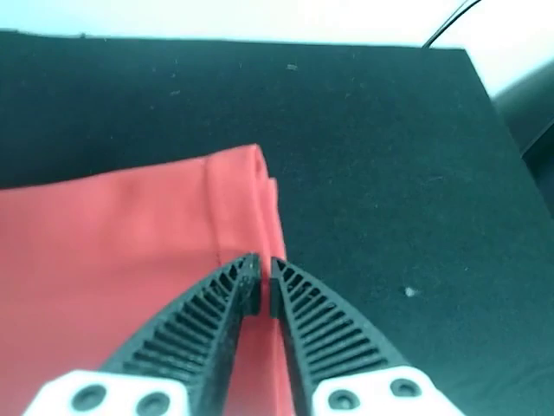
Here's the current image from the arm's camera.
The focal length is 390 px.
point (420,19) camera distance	36.6 centimetres
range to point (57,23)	27.5 centimetres
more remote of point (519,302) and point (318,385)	point (519,302)
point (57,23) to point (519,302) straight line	39.4 centimetres
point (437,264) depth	29.4 centimetres
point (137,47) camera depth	29.7 centimetres
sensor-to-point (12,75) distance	26.1 centimetres
